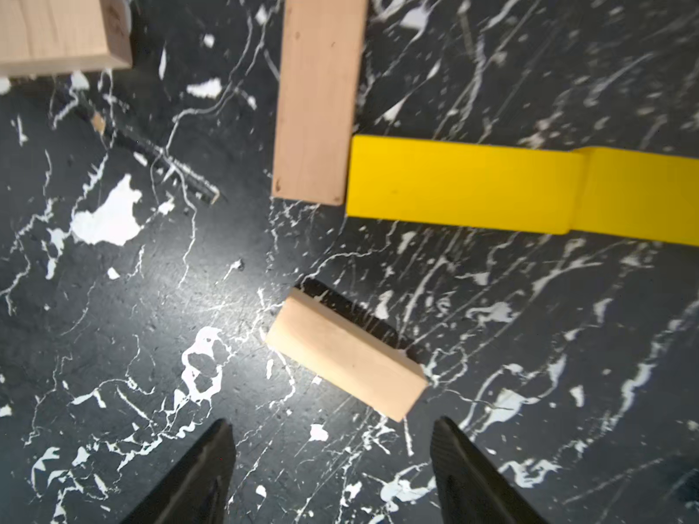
pixel <596, 466> depth estimate: 16.2 cm
farther from lens, pixel <576, 139> or pixel <353, 63>: pixel <576, 139>
distance camera to pixel <619, 268>: 14.1 cm
depth reading for pixel <305, 319>: 13.1 cm
pixel <635, 41> camera range: 12.3 cm
pixel <81, 341> depth estimate: 14.8 cm
real distance pixel <81, 341> to pixel <596, 466>: 28.1 cm
